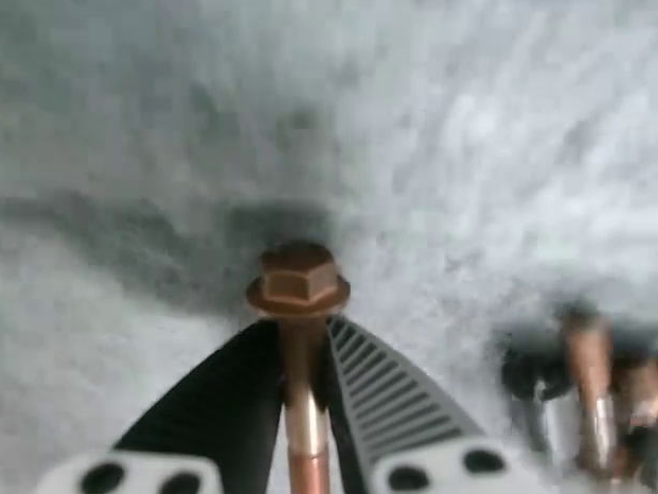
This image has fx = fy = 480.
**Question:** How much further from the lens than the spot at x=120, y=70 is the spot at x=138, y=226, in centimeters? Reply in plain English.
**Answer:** Relative to the spot at x=120, y=70, the spot at x=138, y=226 is further back by 2.3 centimeters.

